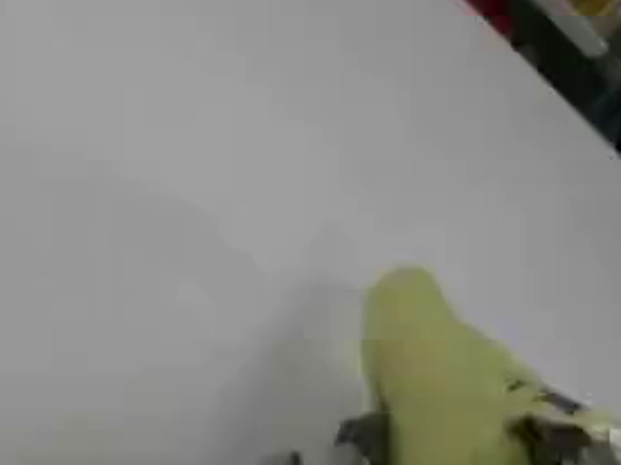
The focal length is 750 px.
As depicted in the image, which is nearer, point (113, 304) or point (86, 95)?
point (113, 304)

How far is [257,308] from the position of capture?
225mm

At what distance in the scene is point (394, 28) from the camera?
422mm

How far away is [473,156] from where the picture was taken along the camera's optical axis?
0.395m

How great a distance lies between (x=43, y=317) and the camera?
180 millimetres

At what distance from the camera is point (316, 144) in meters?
0.299

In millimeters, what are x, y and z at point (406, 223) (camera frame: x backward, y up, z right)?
(-309, 4, 41)

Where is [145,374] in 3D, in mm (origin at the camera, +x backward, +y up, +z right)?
(-188, -35, -40)

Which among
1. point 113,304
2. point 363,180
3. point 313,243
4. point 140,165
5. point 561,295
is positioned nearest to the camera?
point 113,304

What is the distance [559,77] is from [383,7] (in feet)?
3.399

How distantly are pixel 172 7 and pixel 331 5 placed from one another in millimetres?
119

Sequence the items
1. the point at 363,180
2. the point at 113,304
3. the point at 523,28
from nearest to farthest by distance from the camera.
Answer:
the point at 113,304 → the point at 363,180 → the point at 523,28

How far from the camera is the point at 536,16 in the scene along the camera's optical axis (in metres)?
1.471

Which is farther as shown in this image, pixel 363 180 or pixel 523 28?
pixel 523 28

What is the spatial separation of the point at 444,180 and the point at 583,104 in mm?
1044

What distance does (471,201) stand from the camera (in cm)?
36.5

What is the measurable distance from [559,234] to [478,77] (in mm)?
120

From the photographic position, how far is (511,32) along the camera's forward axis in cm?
137.8

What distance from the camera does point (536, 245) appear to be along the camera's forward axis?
38.8cm

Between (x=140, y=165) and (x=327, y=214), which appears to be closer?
(x=140, y=165)

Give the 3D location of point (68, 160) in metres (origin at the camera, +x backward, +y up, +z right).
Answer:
(-0.212, 0.019, -0.064)

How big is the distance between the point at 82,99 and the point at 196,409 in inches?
3.88

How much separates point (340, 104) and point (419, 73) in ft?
0.323
